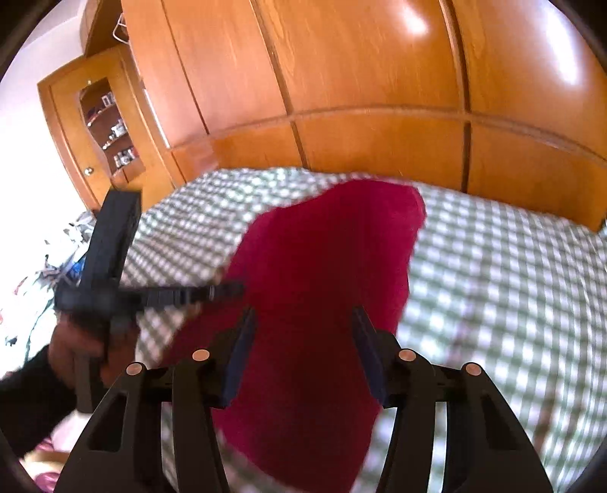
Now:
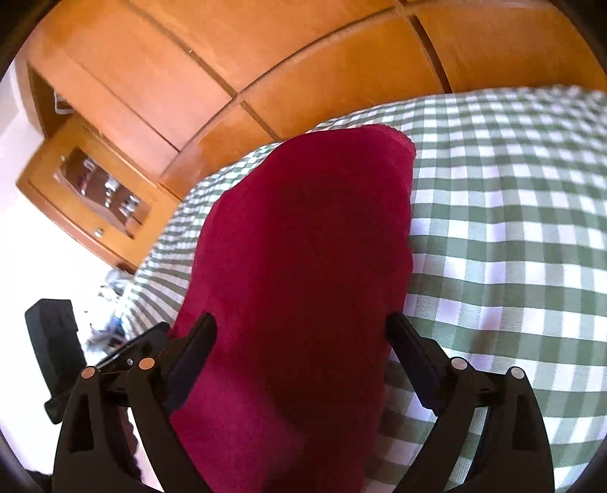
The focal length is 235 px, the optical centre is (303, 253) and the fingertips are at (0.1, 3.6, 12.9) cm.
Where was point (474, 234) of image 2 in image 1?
[453, 302]
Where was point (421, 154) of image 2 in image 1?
[432, 237]
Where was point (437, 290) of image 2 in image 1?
[423, 330]
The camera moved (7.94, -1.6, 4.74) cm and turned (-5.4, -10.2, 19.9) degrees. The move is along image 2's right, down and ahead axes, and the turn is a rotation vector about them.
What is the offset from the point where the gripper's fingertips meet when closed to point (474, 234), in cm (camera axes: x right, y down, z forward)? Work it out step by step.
In image 1: (453, 302)
Lens distortion: too large to triangulate
Estimated depth ≈ 12.6 cm
Right of the camera ≈ 11.3 cm
Down from the camera ≈ -1.2 cm
From the fingertips = (right, down, depth) - fingertips = (11.3, -1.2, 12.6) - (0.1, 3.6, 12.9) = (11.2, -4.8, -0.3) cm
Between the fingers? no
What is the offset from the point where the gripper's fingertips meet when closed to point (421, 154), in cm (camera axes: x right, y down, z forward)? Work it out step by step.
In image 1: (432, 237)
Lens distortion: large, but it has little effect on this depth
With the camera's turn undone = (432, 237) rotated by (5.4, 10.2, -19.9) degrees = (476, 154)
Parallax in x = 476 - 421 = 55 px
Pixels from centre = 476 - 303 = 173 px
Depth = (focal length * move right - pixels from centre * move ahead) / parallax = (235 * 7.94 - 173 * 4.74) / 55 = (1865.9 - 820.02) / 55 = 1045.88 / 55 = 19.0 cm
Right of the camera ≈ 11.2 cm
Down from the camera ≈ -9.5 cm
From the fingertips = (right, down, depth) - fingertips = (11.2, -9.5, 19.0) - (0.1, 3.6, 12.9) = (11.1, -13.1, 6.1) cm
Between the fingers? no
